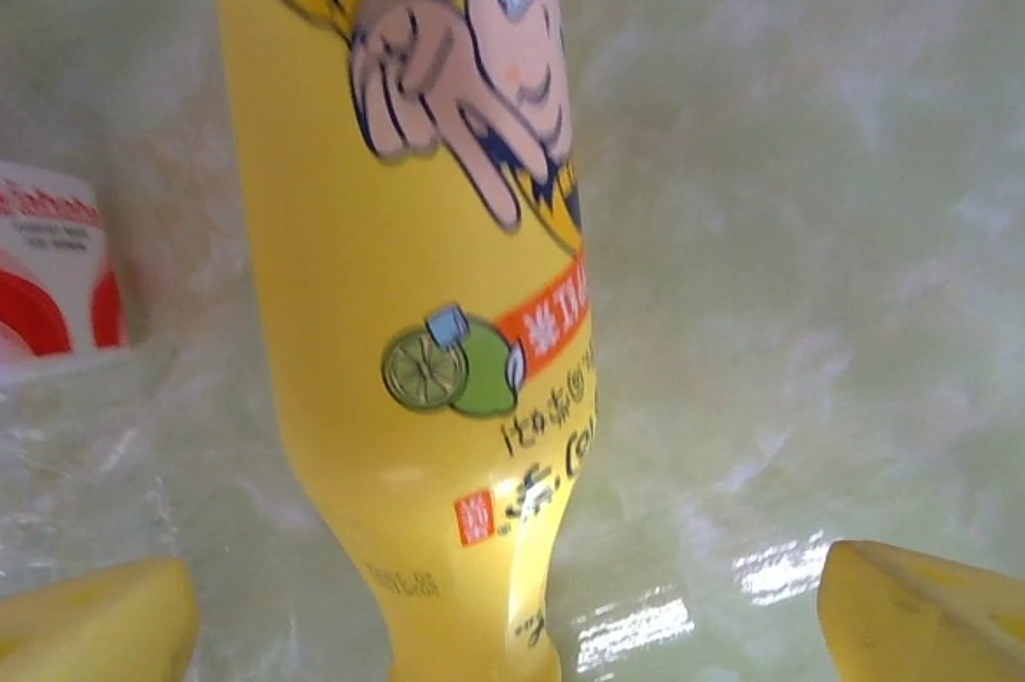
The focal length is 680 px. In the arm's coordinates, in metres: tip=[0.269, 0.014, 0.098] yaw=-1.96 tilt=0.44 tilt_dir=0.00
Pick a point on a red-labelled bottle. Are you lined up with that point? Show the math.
Red-labelled bottle: at (14, 271)
Where the gripper would land: (561, 444)
Offset right in the picture ≈ -0.116 m
Offset up in the picture ≈ 0.048 m
Picture right, in the arm's axes = (cos(yaw), sin(yaw)) = (cos(-1.96), sin(-1.96)) = (-0.379, -0.925)
Picture up, in the arm's axes = (-sin(yaw), cos(yaw)) = (0.925, -0.379)
Move = offset right × picture right + offset up × picture up = -0.116 × (-0.379, -0.925) + 0.048 × (0.925, -0.379) = (0.088, 0.089) m
Goal = tip + move = (0.269, 0.014) + (0.088, 0.089) = (0.357, 0.103) m
Distance to move = √(0.088² + 0.089²) = 0.125 m
Lined up (within 0.02 m)? 0.125 ≥ 0.02, so no
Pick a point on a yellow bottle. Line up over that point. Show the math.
Yellow bottle: at (401, 299)
Where the gripper would land: (561, 444)
Offset right in the picture ≈ -0.019 m
Offset up in the picture ≈ 0.039 m
Picture right, in the arm's axes = (cos(yaw), sin(yaw)) = (cos(-1.96), sin(-1.96)) = (-0.379, -0.925)
Picture up, in the arm's axes = (-sin(yaw), cos(yaw)) = (0.925, -0.379)
Move = offset right × picture right + offset up × picture up = -0.019 × (-0.379, -0.925) + 0.039 × (0.925, -0.379) = (0.043, 0.003) m
Goal = tip + move = (0.269, 0.014) + (0.043, 0.003) = (0.312, 0.017) m
Distance to move = √(0.043² + 0.003²) = 0.043 m
Already lined up (within 0.02 m)? 0.043 ≥ 0.02, so no
